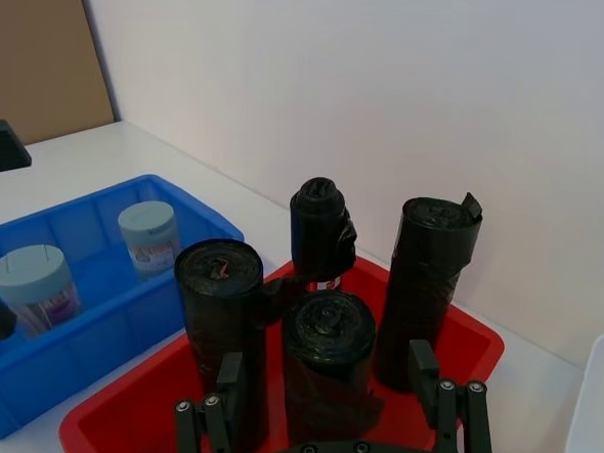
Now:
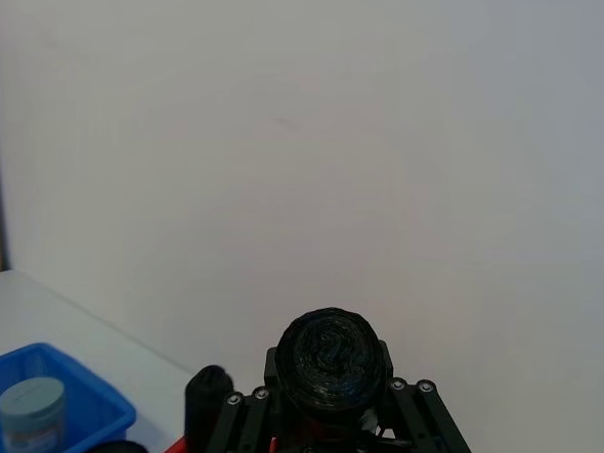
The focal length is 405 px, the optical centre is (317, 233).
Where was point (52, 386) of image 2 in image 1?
[164, 208]
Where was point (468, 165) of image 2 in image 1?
out of view
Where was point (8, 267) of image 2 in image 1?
[119, 119]
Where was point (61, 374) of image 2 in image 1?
[172, 201]
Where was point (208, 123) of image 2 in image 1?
out of view
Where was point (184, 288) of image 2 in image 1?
[283, 119]
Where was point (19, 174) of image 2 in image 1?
[109, 11]
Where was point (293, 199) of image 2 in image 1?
out of view
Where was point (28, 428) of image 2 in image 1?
[147, 244]
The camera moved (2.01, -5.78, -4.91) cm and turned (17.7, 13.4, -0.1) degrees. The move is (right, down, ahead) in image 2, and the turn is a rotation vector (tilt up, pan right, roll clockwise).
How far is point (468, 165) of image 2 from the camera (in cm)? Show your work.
Match in image 1: out of view, so can't triangulate
Estimated depth ≈ 31.9 cm
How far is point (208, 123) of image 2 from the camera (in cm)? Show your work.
Match in image 1: out of view, so can't triangulate
Estimated depth ≈ 43.8 cm
